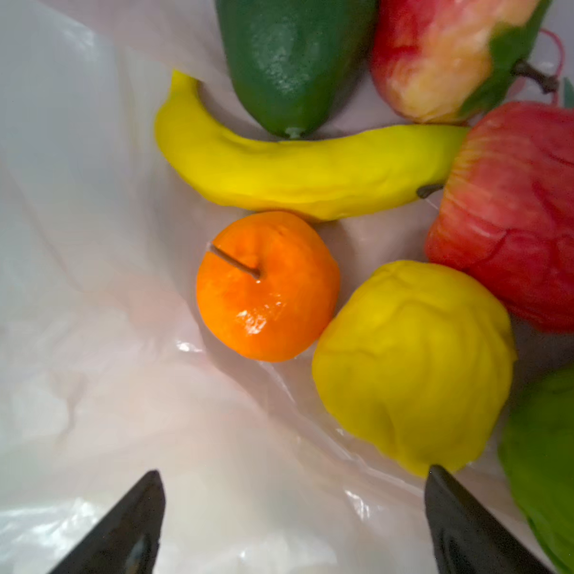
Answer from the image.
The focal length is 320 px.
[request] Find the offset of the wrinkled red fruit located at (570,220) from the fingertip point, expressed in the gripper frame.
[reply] It needs 3.3 inches right, 2.5 inches up and 1.3 inches forward.
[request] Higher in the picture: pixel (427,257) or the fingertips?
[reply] Pixel (427,257) is higher in the picture.
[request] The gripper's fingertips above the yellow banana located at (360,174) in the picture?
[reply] No.
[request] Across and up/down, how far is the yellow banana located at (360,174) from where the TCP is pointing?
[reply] Correction is 1.2 inches right and 2.7 inches up.
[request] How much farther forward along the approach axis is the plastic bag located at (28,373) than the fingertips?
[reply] Roughly 3.7 inches ahead of the tips.
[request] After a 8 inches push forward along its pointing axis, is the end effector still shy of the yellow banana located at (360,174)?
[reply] No
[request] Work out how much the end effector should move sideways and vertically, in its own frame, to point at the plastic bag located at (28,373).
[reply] The sideways and vertical offset from the gripper's axis to the plastic bag located at (28,373) is 6.3 inches left and 1.6 inches down.
